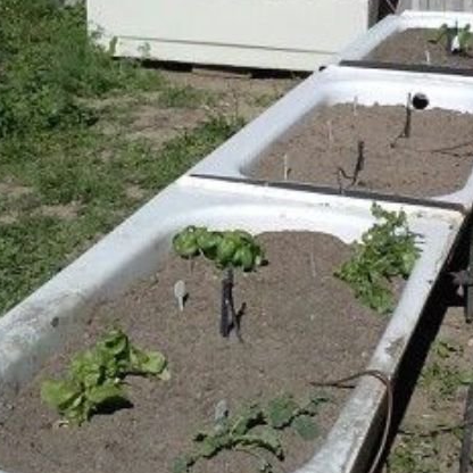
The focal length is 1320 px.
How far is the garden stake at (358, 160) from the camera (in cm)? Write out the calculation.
Edge pixels: (362, 140), (356, 185)
Actual size: about 16.7 cm
Apparent size = sqrt((362 - 356)^2 + (185 - 140)^2) = 45 px
Distance = focal length * actual size / apparent size = 1320 * 16.7 / 45 = 489.9 cm
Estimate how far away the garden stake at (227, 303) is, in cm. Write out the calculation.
Edge pixels: (229, 268), (227, 338)
Actual size: about 18.2 cm
Apparent size = sqrt((229 - 227)^2 + (338 - 268)^2) = 70 px
Distance = focal length * actual size / apparent size = 1320 * 18.2 / 70 = 343.2 cm
